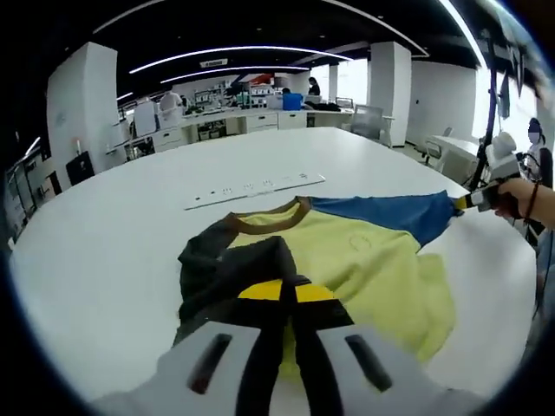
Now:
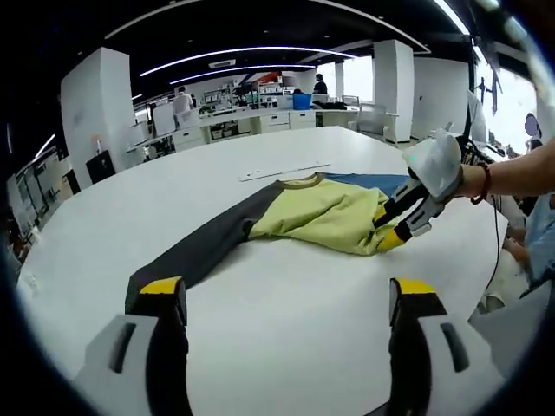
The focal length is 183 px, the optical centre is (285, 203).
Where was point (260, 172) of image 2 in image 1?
[215, 195]
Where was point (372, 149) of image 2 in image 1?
[375, 156]
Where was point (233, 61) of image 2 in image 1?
[225, 61]
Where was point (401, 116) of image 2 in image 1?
[396, 120]
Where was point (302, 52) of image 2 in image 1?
[296, 53]
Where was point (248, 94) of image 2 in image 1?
[239, 94]
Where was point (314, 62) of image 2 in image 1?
[308, 64]
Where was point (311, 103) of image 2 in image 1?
[303, 103]
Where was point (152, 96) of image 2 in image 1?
[142, 95]
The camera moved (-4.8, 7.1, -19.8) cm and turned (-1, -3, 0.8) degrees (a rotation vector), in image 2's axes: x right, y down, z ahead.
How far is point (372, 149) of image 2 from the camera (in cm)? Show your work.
Match in image 1: (375, 156)
Lens distortion: too large to triangulate
Estimated depth: about 72.6 cm
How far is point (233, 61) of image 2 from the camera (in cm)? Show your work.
Match in image 1: (225, 61)
Lens distortion: too large to triangulate
Estimated depth: about 454.7 cm
